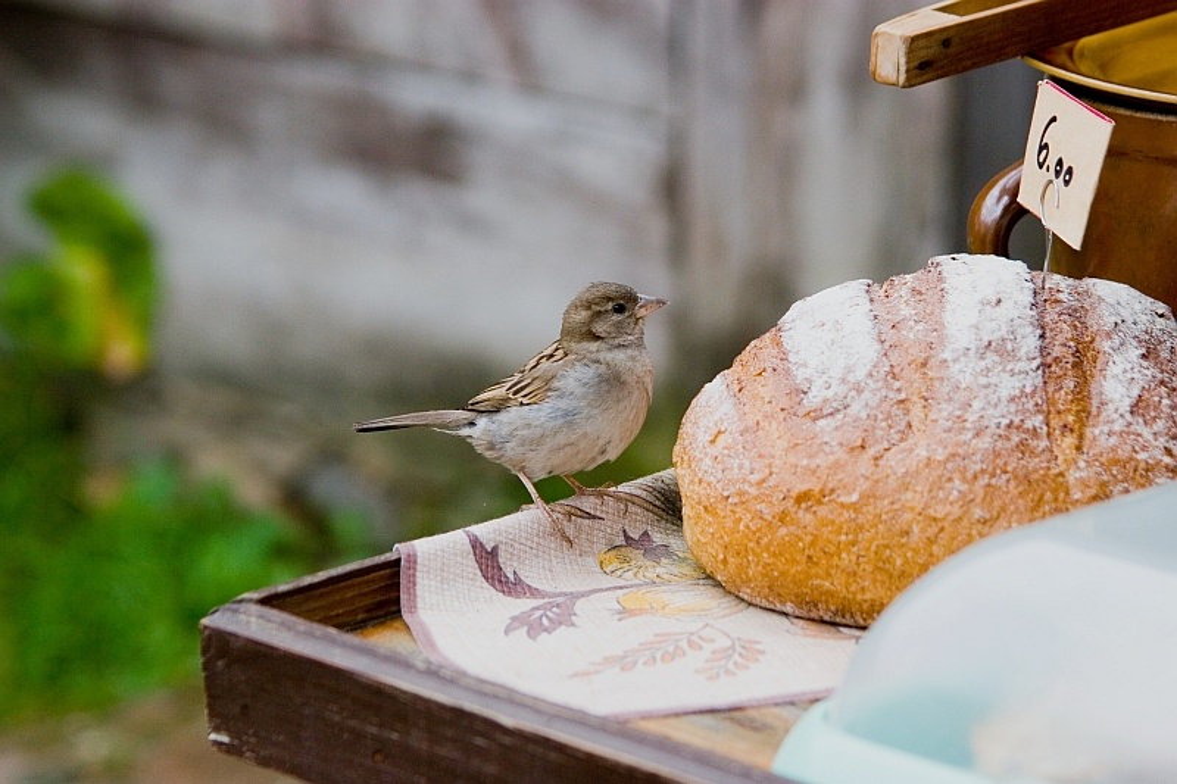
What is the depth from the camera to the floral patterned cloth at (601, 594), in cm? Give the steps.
Edges: (453, 668), (854, 628)
True size across the line of sight ~ 17.0 cm
Apparent size = sqrt((854 - 453)**2 + (668 - 628)**2) = 403 px
Focal length ~ 4030 px
Distance = focal length * true size / apparent size = 4030 * 17.0 / 403 = 170.0 cm
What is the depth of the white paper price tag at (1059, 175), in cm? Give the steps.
Edges: (1044, 80), (1079, 250)
True size across the line of sight ~ 7.5 cm
Apparent size = sqrt((1079 - 1044)**2 + (250 - 80)**2) = 174 px
Distance = focal length * true size / apparent size = 4030 * 7.5 / 174 = 173.7 cm
